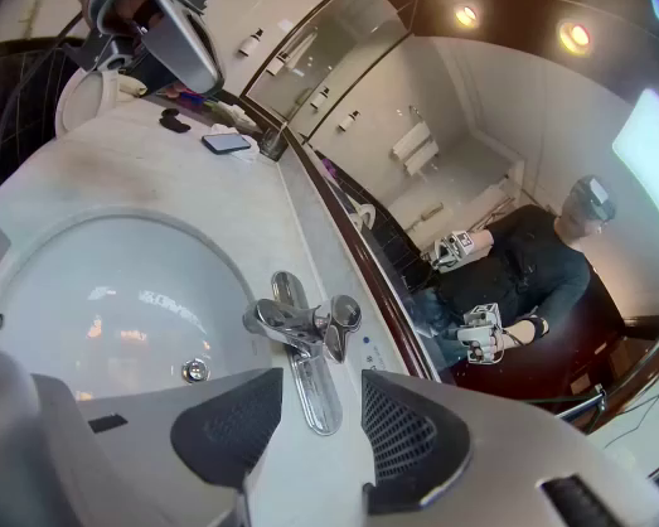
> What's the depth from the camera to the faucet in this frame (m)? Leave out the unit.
0.206
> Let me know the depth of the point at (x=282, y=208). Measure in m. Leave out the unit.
0.521
